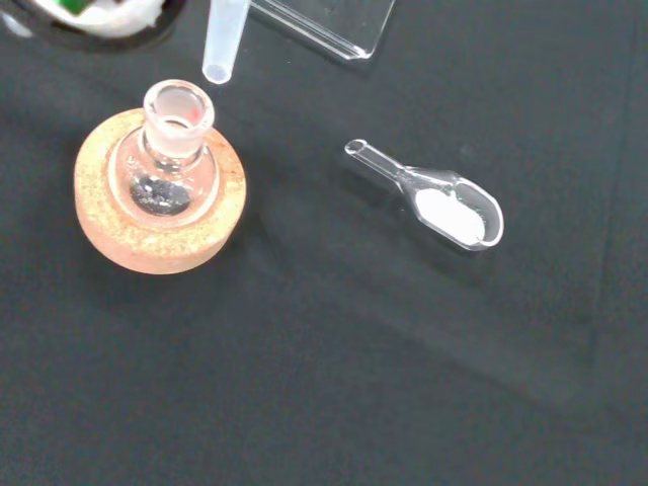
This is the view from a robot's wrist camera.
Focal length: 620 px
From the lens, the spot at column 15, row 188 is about 30.0 cm away.
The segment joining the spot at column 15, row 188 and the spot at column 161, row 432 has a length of 13.6 cm.
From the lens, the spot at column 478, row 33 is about 45.2 cm away.
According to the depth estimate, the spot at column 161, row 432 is 28.6 cm from the camera.
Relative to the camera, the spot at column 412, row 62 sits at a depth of 41.9 cm.
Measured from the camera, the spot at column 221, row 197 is 30.5 cm away.
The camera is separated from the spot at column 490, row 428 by 34.6 cm.
